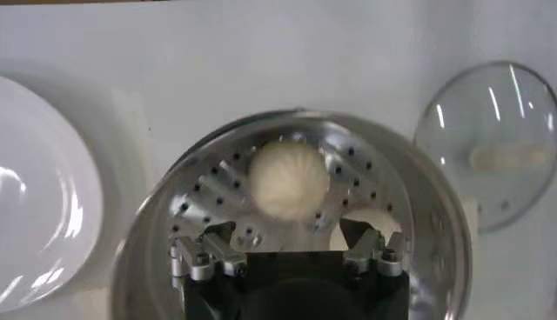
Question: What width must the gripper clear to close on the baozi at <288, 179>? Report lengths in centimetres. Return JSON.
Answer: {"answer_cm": 7.2}

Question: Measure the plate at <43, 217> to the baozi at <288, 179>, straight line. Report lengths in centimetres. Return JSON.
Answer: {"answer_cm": 34.8}

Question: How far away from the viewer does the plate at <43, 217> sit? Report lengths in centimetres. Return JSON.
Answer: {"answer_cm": 37.3}

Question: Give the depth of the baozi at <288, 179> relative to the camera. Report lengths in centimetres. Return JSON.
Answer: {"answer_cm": 24.0}

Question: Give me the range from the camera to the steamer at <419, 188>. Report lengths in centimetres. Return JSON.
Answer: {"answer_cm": 27.5}

